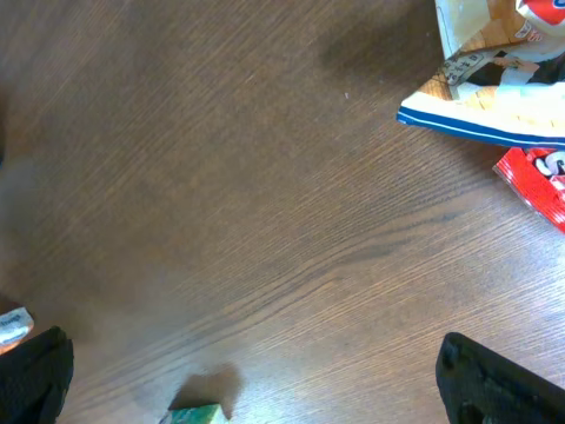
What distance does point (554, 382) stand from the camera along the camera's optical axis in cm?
30.2

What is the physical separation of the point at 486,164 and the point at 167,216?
0.253m

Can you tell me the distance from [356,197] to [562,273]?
148 mm

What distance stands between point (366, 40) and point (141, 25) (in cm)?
17.2

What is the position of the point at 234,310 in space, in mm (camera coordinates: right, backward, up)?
(-45, -351, -91)

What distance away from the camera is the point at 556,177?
22.5cm

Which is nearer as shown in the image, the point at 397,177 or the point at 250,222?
the point at 397,177

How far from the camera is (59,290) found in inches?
15.75

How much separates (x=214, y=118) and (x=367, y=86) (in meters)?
0.117

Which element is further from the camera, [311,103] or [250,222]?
[250,222]

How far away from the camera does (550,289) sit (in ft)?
0.924

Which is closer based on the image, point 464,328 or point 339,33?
point 339,33

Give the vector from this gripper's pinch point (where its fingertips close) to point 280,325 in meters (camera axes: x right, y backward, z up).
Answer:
(0.005, -0.250, -0.067)

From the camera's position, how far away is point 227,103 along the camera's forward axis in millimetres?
294

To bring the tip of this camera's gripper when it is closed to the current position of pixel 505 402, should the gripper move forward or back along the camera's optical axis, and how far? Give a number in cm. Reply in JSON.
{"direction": "back", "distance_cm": 2.1}

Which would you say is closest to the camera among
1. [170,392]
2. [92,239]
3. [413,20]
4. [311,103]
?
[413,20]

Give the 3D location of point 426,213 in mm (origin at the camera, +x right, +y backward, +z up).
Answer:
(104, -285, -1)

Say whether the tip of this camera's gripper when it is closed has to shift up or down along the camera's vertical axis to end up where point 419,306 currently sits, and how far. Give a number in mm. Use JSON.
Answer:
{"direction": "down", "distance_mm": 40}

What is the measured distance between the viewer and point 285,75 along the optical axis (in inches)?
10.94

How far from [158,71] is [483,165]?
0.820 feet

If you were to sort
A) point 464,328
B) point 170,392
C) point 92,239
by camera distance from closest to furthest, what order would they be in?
point 464,328, point 92,239, point 170,392

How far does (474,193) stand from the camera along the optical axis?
0.273 meters

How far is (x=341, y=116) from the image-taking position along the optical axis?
27.8cm

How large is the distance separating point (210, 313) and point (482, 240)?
0.778 feet

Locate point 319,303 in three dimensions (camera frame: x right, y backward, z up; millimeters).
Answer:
(31, -328, -77)

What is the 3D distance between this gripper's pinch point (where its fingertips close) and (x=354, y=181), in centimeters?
21.2

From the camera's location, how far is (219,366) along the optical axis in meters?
0.377
